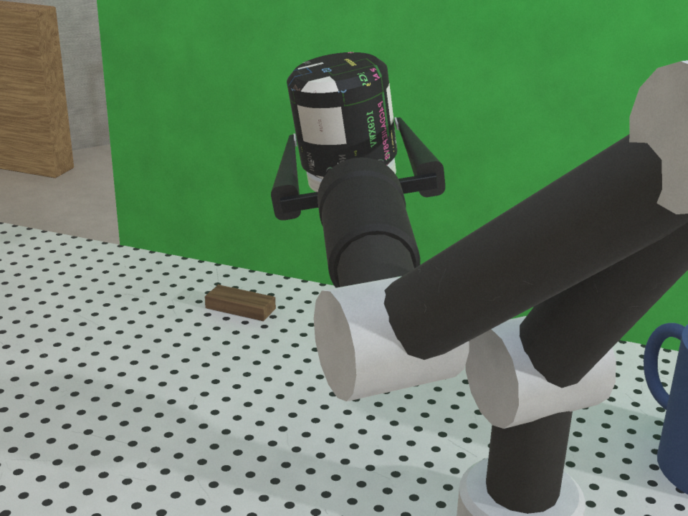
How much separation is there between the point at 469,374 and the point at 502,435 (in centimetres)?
3.9

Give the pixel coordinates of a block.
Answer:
(240,302)

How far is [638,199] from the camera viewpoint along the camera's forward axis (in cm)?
37.3

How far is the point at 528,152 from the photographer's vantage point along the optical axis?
3.349 feet

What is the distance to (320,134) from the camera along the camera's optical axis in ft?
2.352

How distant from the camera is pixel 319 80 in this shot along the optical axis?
704mm

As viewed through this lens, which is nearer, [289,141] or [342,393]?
[342,393]

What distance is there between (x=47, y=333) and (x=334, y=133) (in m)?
0.298

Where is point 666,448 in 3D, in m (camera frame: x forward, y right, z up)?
(0.633, 0.217, -0.129)

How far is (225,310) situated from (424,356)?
0.386 meters

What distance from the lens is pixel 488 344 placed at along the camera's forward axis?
0.515 m

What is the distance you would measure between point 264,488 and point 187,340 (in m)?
0.199

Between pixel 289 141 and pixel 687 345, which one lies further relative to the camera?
pixel 289 141

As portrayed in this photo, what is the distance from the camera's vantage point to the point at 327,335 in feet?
1.587

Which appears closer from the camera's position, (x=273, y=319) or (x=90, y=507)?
(x=90, y=507)

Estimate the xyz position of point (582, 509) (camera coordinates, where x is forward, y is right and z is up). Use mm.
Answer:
(557, 142, -149)

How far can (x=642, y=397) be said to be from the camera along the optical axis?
0.720m

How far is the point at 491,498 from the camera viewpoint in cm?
56.0
